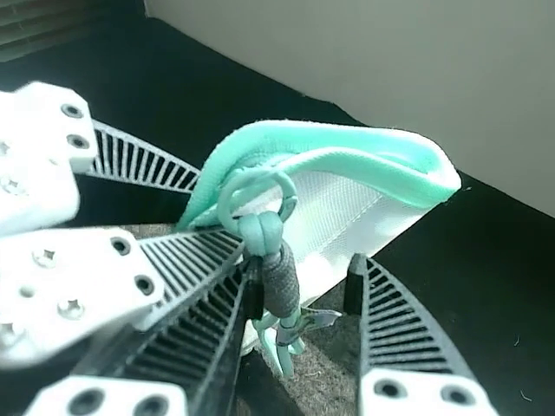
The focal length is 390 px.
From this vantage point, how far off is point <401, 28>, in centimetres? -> Point <401, 28> sits about 39.7 centimeters away.
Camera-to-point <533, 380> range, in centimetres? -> I'd estimate 28.2 centimeters.
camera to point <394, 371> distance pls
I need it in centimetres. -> I'd say 8.0 centimeters.
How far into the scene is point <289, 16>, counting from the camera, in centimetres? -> Around 49.7 centimeters.
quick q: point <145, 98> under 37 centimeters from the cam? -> no
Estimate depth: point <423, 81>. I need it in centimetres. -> 41.4 centimeters from the camera.
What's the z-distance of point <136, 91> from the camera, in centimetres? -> That's 48.6 centimeters.
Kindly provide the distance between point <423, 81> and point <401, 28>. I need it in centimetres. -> Around 5.8 centimeters.
